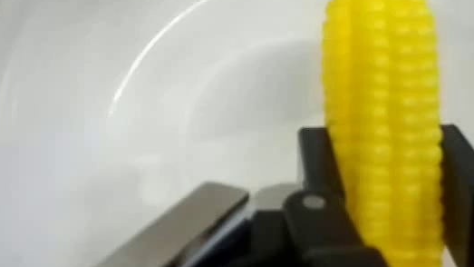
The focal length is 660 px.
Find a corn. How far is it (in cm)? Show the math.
Location: (382, 68)
Opposite edges: (331, 142), (441, 138)
Span in pixels = √((441 - 331)² + (142 - 138)²) = 110 px
Real span ≈ 2.5 cm
Distance from the camera = focal length · real span / span in pixels = 660 · 2.5 / 110 = 15.0 cm
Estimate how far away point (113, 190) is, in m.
0.220
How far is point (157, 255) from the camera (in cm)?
10.8
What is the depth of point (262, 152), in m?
0.230
